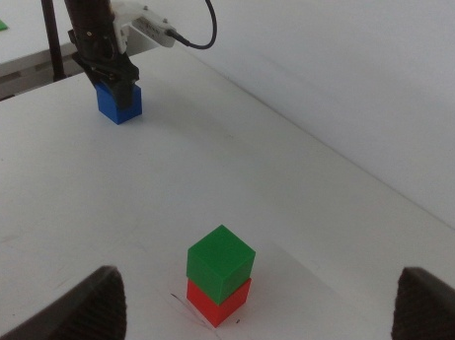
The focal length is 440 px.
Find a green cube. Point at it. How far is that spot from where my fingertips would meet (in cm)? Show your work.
Where the fingertips would meet: at (259, 299), depth ≈ 11.9 cm
Green cube: at (220, 262), depth ≈ 43.7 cm
Forward = object depth - fingertip depth = 43.7 - 11.9 = 31.8 cm
Right of the fingertips ≈ -1.9 cm
Down from the fingertips ≈ 5.0 cm
Distance = √(forward² + right² + down²) = √(31.8² + (-1.9)² + 5.0²) = 32.2 cm
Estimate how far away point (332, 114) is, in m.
0.726
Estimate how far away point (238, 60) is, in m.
0.820
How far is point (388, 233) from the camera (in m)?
0.638
